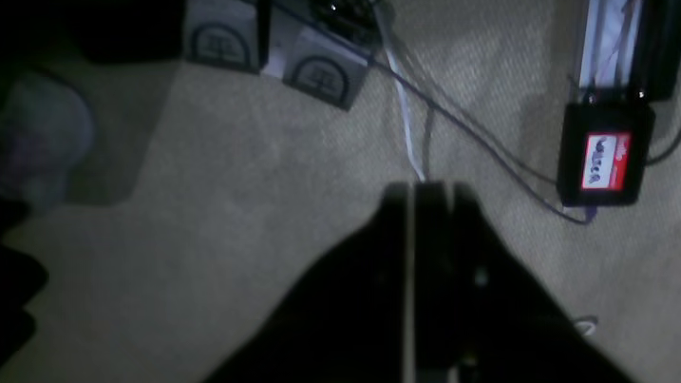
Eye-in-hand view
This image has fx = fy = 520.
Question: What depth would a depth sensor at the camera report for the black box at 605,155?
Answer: Roughly 58.2cm.

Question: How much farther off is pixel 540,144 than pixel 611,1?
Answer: Roughly 13.1cm.

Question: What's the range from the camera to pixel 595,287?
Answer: Roughly 74.8cm.

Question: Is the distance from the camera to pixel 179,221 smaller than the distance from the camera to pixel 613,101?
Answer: No.

